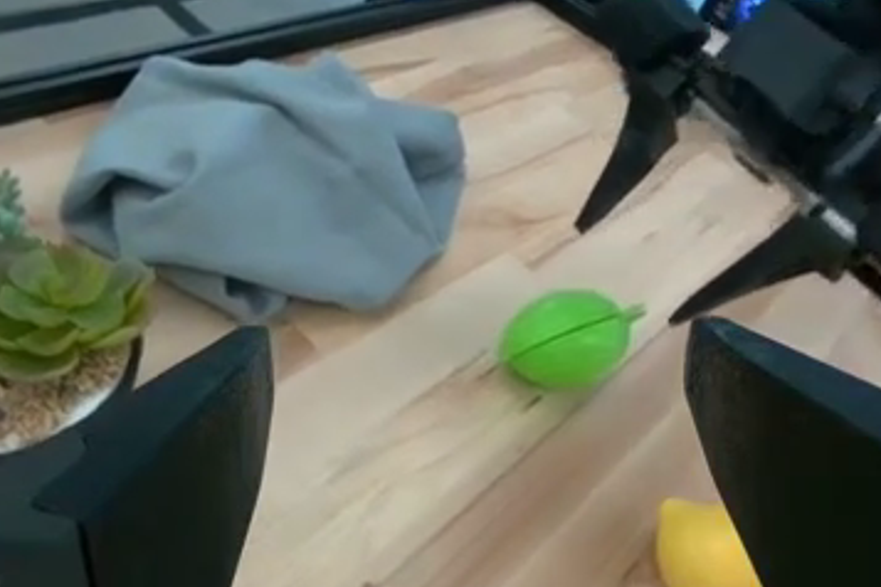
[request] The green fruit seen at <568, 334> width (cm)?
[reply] 6 cm.
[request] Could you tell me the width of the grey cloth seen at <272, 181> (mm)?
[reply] 199 mm.
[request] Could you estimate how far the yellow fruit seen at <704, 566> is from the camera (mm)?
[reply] 328 mm.
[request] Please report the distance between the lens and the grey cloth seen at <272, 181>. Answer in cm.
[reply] 40 cm.
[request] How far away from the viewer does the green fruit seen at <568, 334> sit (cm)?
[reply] 40 cm.
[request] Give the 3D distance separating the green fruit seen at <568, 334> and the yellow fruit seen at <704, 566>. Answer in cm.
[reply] 12 cm.
